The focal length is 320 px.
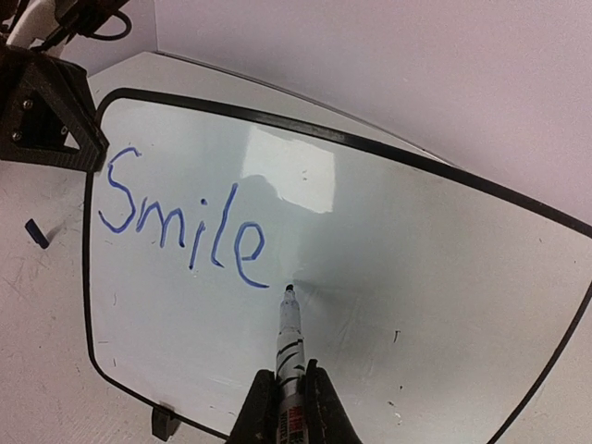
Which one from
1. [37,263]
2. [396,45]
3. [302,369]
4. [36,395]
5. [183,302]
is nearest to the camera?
[302,369]

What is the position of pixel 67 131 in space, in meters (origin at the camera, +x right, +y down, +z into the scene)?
(-0.161, -0.066, 0.186)

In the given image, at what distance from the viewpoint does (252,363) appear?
17.1 cm

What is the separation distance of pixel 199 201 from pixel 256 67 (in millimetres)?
552

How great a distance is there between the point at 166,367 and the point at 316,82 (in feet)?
1.774

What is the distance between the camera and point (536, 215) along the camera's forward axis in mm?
122

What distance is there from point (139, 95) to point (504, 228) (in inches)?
7.66

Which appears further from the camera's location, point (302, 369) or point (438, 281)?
point (438, 281)

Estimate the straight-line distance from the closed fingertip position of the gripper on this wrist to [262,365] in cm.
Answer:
8.4

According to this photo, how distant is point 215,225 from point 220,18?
23.55 inches

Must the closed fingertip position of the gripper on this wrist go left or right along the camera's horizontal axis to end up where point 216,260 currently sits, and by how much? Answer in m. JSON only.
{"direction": "left", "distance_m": 0.039}

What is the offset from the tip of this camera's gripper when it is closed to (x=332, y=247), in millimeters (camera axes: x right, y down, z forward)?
(18, -40, 54)

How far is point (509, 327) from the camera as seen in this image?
0.136m

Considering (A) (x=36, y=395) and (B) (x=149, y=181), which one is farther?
(A) (x=36, y=395)

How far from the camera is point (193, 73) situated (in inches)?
23.41

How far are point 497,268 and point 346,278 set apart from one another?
7.6cm

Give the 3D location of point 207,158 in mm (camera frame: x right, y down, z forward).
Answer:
(-39, -31, 147)

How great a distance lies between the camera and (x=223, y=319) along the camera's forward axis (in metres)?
0.167

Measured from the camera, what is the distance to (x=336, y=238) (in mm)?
147

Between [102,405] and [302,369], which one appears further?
[102,405]

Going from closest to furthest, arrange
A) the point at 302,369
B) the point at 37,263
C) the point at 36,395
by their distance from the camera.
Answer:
the point at 302,369 → the point at 36,395 → the point at 37,263

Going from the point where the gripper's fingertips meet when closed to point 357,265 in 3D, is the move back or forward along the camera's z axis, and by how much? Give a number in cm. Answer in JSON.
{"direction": "forward", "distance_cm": 5.3}

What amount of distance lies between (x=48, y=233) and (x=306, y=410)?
0.370 meters

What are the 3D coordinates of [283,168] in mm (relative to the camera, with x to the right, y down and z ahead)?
(-3, -25, 143)

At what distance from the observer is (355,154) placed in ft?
0.442

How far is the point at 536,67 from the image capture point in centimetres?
33.2

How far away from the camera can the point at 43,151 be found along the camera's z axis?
0.482 ft
